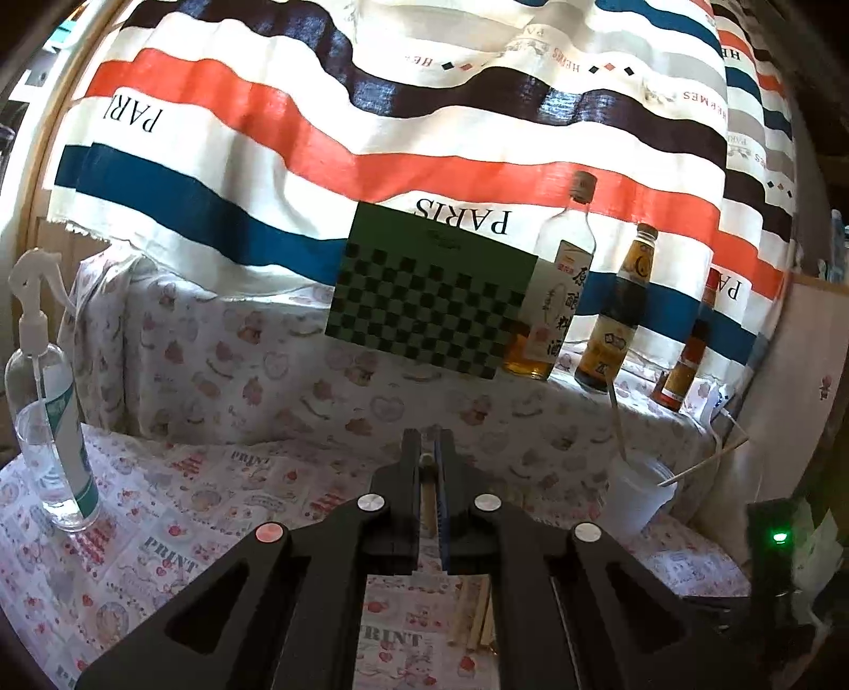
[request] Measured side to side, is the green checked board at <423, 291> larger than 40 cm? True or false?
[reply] False
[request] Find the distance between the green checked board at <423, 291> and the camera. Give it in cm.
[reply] 29.3 cm
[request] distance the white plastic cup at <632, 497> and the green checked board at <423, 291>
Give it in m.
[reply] 0.322 m
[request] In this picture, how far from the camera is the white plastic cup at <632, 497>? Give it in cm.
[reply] 28.8 cm
